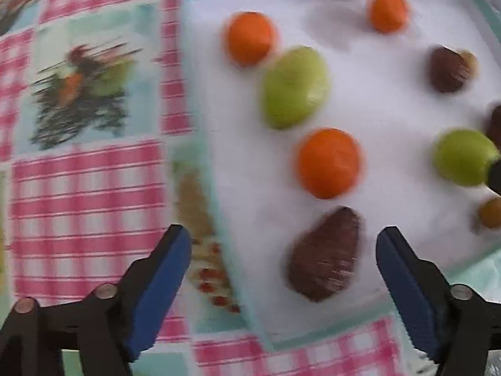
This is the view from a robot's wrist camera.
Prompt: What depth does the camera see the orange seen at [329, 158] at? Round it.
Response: Approximately 16 cm.

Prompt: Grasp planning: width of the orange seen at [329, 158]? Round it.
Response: Approximately 4 cm.

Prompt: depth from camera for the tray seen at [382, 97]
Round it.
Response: Approximately 21 cm.

